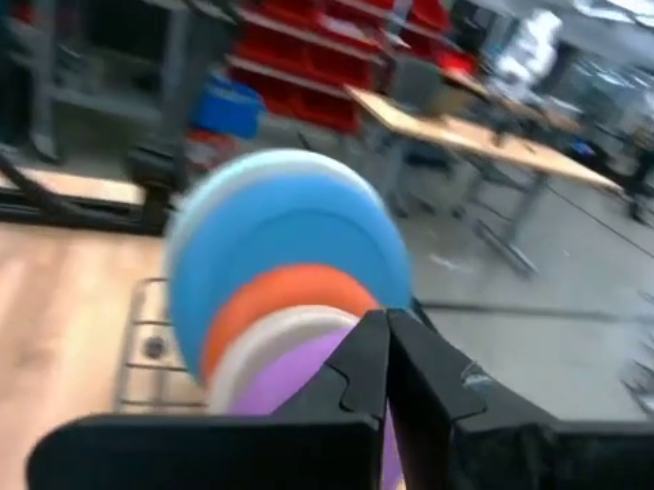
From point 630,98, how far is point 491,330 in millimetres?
4092

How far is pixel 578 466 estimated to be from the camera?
34 mm

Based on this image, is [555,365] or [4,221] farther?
[555,365]

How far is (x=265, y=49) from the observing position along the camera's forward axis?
128.28 inches

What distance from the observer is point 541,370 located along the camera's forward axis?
2147 mm

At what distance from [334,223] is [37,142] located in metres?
2.706

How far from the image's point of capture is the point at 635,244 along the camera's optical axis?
168.59 inches

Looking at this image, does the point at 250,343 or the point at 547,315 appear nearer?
the point at 250,343

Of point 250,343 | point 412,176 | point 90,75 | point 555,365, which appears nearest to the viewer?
point 250,343

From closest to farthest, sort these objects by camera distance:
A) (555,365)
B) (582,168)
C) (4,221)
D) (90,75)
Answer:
(4,221)
(555,365)
(90,75)
(582,168)

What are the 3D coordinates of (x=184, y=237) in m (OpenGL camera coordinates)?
(-0.131, 0.007, -0.413)

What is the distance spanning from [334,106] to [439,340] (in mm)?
3637

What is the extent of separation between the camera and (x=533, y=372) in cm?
211.4

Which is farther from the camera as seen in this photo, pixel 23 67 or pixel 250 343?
pixel 23 67

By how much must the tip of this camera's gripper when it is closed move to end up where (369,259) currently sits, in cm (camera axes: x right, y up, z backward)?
(3.1, 0.4, -35.5)

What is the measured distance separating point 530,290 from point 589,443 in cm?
313.4

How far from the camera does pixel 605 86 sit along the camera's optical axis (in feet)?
15.730

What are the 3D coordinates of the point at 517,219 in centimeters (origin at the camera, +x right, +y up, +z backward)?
(144.8, 19.1, -328.6)

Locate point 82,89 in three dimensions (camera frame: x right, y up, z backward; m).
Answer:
(-1.396, 0.892, -2.557)

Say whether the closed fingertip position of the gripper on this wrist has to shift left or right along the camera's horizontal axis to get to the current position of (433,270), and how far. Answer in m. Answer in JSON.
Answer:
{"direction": "right", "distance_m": 0.653}

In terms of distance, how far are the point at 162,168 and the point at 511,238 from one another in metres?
3.111

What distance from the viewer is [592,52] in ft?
15.625

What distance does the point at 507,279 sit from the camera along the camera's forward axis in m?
2.895

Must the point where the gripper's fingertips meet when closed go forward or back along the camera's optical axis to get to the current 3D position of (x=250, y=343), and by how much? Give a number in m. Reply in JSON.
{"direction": "forward", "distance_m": 0.261}

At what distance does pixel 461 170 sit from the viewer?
414.0cm

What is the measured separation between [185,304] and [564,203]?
5432 millimetres

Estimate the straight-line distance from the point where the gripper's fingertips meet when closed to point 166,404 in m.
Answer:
0.443
